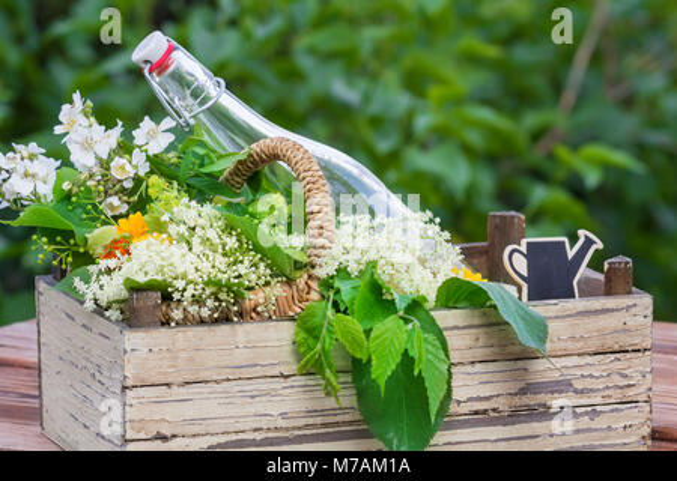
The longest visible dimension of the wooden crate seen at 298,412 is 45cm.
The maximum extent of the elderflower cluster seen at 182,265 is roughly 13cm.
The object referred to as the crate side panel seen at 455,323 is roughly 37cm long.
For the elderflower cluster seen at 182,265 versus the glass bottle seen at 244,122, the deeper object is the glass bottle.
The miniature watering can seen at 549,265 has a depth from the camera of 116cm.
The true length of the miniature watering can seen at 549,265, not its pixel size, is 8cm.
